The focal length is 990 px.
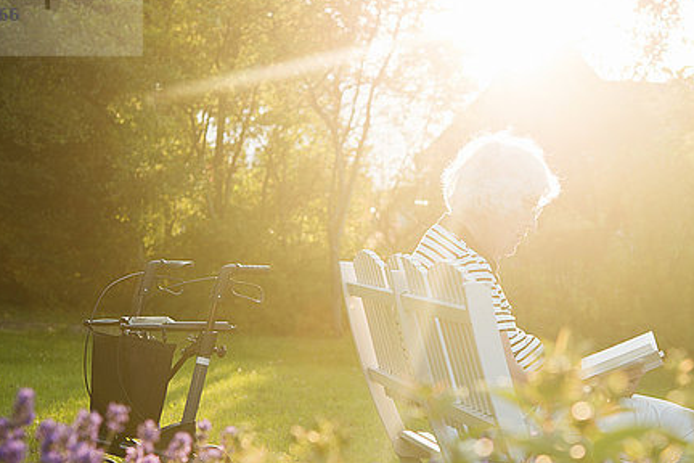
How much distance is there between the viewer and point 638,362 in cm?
360

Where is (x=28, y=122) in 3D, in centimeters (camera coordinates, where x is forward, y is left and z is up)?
(1898, 602, 204)

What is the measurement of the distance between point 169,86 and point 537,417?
19.0 m

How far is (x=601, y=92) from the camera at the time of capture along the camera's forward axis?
66.9 ft

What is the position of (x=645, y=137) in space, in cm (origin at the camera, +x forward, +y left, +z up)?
(1756, -533, 168)

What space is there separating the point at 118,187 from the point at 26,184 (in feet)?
8.06

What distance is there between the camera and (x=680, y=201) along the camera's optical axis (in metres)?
15.9

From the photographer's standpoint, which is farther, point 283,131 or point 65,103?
point 283,131

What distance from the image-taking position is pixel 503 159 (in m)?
4.37

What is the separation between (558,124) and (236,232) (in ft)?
24.2

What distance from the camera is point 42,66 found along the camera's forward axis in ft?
59.9

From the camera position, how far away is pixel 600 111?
64.5ft

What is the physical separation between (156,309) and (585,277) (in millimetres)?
7479

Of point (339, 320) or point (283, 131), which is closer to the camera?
point (339, 320)

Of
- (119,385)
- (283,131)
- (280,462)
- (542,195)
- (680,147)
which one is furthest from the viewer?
(283,131)

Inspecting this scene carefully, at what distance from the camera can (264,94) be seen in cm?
2320

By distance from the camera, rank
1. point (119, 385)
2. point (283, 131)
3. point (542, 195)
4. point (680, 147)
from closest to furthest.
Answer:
1. point (542, 195)
2. point (119, 385)
3. point (680, 147)
4. point (283, 131)

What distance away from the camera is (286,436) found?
27.9 feet

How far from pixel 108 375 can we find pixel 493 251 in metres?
2.22

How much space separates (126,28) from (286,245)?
5.44 metres

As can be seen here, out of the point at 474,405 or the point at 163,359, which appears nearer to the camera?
the point at 474,405

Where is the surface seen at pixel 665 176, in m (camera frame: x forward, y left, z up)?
(16.26, -5.29, 0.92)

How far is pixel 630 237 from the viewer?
16.0 metres
